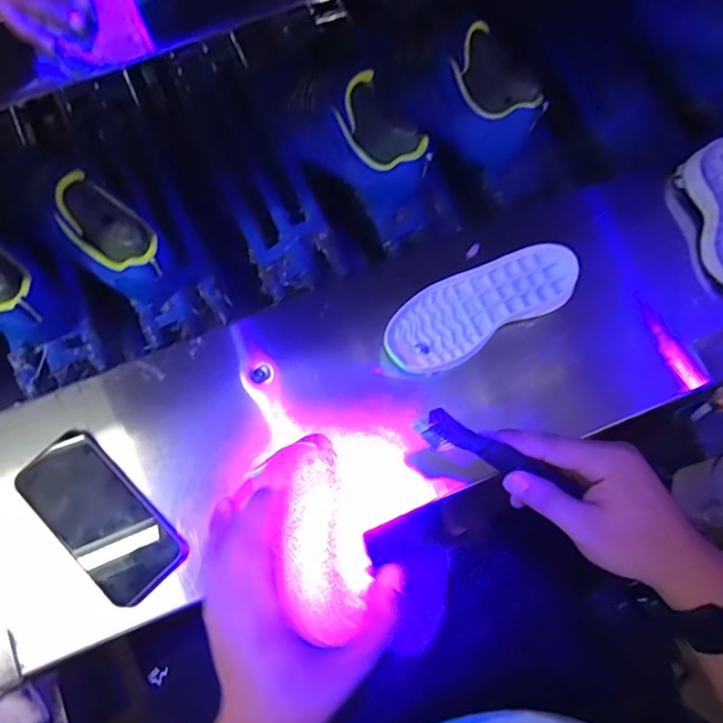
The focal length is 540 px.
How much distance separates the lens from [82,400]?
1.695 ft

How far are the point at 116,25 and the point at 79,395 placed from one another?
34.6 centimetres

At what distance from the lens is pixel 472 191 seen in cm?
68.8

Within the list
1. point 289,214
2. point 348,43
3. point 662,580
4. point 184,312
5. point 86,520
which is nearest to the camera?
point 662,580

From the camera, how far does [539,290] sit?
0.573 metres

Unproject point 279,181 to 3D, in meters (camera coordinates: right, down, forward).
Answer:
(-0.098, -0.203, 0.656)

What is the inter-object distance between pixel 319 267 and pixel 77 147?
320 mm

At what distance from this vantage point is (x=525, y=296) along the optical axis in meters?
0.567

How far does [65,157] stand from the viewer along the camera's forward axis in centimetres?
63.9

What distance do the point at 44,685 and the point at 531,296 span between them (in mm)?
608

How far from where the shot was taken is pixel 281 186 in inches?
25.77

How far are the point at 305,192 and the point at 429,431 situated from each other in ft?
1.281

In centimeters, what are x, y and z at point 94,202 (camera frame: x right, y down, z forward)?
(-25.8, -14.9, 52.4)

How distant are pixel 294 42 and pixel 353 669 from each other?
72.9cm

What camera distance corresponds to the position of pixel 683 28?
805 mm

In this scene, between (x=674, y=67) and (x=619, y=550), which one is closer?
(x=619, y=550)

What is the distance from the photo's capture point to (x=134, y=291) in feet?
1.902

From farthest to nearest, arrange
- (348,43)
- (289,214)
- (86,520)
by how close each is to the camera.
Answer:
(348,43) → (289,214) → (86,520)

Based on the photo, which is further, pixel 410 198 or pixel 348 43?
pixel 348 43

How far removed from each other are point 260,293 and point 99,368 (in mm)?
193

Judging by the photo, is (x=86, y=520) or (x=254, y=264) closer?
(x=86, y=520)

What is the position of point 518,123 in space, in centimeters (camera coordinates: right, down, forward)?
(16.2, -24.4, 63.3)

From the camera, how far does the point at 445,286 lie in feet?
1.869
